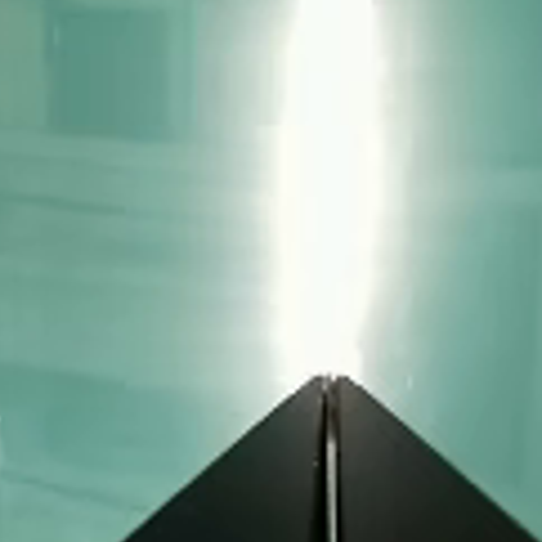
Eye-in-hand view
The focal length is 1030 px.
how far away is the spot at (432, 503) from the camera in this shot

12.1 centimeters

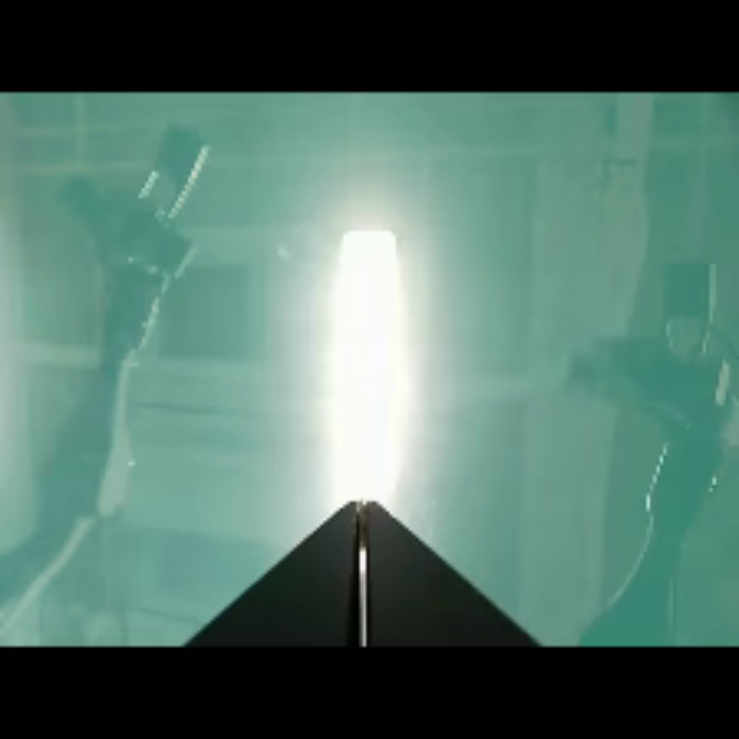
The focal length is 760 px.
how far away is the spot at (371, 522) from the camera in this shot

15.4 centimeters

